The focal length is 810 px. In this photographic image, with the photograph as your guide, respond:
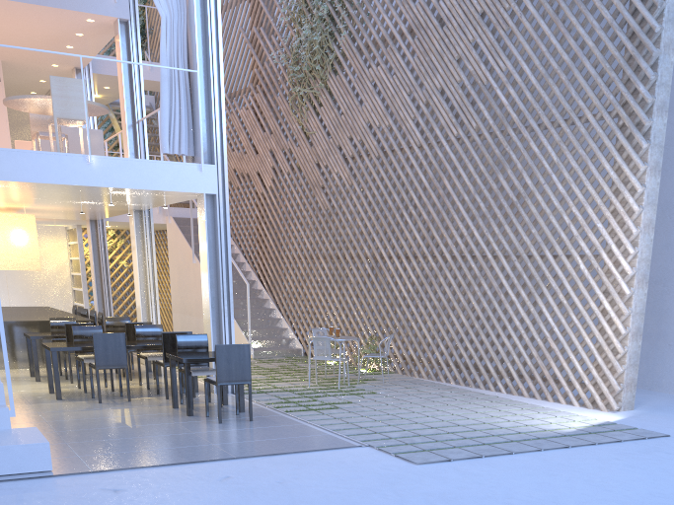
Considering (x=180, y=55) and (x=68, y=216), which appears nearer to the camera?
(x=180, y=55)

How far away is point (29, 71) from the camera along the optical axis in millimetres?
9110

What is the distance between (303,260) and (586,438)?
4.37 m

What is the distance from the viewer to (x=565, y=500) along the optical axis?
287cm

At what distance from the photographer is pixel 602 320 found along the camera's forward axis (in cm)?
501

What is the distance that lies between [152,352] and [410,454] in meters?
2.78

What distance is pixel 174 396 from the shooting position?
16.0 feet

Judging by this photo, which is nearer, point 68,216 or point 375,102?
point 375,102

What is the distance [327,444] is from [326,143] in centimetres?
423

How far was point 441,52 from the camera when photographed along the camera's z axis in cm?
642

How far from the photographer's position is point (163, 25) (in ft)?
18.2

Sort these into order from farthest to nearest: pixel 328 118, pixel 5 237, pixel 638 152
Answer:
pixel 328 118, pixel 5 237, pixel 638 152

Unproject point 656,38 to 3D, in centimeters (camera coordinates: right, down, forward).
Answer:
(174, -109, 499)

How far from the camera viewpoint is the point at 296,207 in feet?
26.7

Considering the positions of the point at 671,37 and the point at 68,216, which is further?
the point at 68,216

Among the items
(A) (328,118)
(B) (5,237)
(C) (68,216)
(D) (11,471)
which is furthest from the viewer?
(C) (68,216)

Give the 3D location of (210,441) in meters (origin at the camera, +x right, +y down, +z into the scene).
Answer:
(-0.62, 0.87, 3.90)

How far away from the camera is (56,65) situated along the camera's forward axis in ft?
28.9

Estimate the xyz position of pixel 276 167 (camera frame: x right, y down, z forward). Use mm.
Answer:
(-555, -726, 8443)

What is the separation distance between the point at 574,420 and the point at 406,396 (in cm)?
127

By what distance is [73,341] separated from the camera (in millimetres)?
5661

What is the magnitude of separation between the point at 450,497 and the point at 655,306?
361 centimetres

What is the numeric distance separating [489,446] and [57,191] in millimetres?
3294
